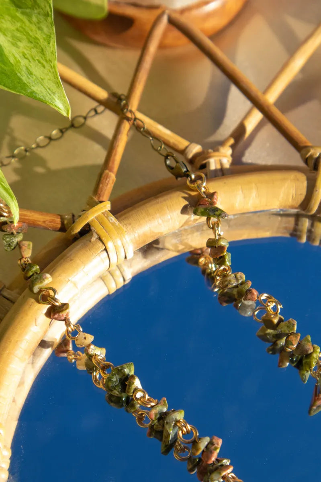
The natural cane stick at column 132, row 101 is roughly 0.006 m across.
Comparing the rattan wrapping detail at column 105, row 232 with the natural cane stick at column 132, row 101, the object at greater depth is the natural cane stick.
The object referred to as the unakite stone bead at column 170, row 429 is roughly 0.017 m long.
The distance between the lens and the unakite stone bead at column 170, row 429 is 0.278 m.
